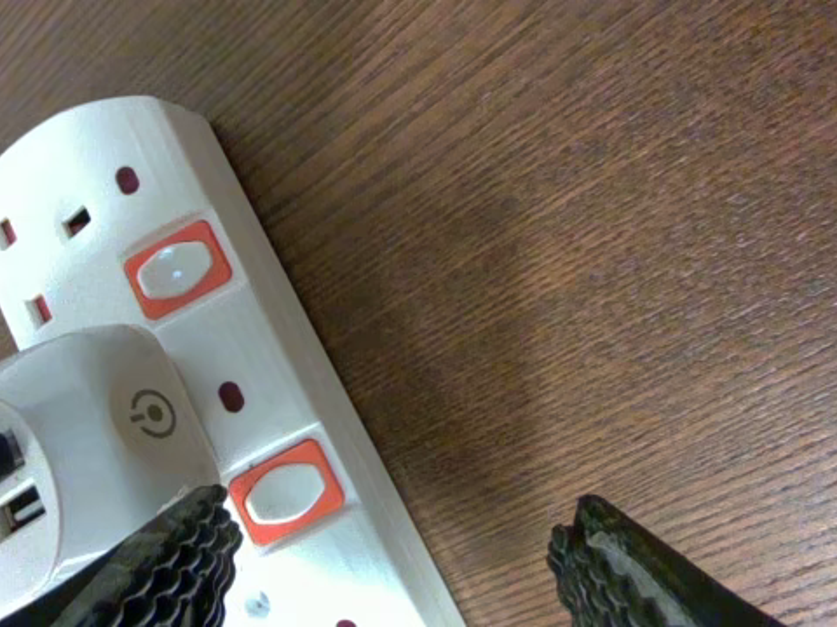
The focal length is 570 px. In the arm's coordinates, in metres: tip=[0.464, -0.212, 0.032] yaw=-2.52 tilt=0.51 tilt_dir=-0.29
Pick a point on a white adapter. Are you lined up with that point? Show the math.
White adapter: at (88, 399)
Where the gripper would land: (457, 457)
Error right in the image ≈ -0.050 m
Error up in the image ≈ 0.020 m
Image right, in the arm's axes = (cos(yaw), sin(yaw)) = (cos(-2.52), sin(-2.52)) = (-0.813, -0.582)
Image up, in the arm's axes = (-sin(yaw), cos(yaw)) = (0.582, -0.813)
Move = error right × image right + error up × image up = -0.050 × (-0.813, -0.582) + 0.020 × (0.582, -0.813) = (0.052, 0.013) m
Goal = tip + move = (0.464, -0.212) + (0.052, 0.013) = (0.516, -0.199) m
Length of the move = √(0.052² + 0.013²) = 0.054 m
Lined up (within 0.02 m)? 0.054 ≥ 0.02, so no
